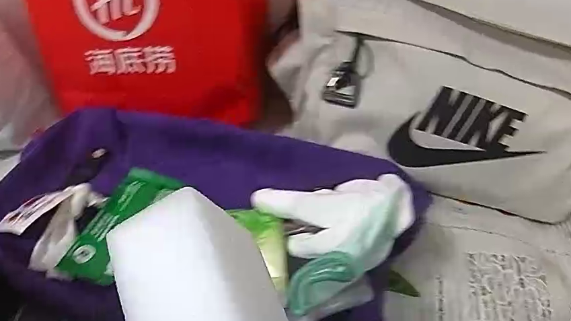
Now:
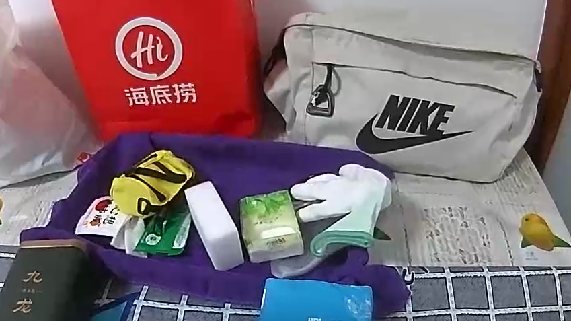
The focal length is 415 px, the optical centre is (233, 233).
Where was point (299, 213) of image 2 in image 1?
[289, 243]
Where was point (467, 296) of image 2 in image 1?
out of view
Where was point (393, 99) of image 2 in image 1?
[445, 93]
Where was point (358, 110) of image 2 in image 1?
[394, 103]
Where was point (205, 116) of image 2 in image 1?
[185, 92]
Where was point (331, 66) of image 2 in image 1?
[361, 38]
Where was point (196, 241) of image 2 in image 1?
hidden
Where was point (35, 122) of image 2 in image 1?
out of view
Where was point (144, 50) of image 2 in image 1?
out of view
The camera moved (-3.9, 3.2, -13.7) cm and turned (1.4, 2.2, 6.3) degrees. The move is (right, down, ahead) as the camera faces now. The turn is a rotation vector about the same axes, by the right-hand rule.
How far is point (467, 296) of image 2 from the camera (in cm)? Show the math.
Same point in image 1: out of view, so can't triangulate
Estimated depth ≈ 34.7 cm
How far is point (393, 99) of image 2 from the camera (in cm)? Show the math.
Same point in image 1: (445, 93)
Lens distortion: too large to triangulate
Estimated depth ≈ 43.4 cm
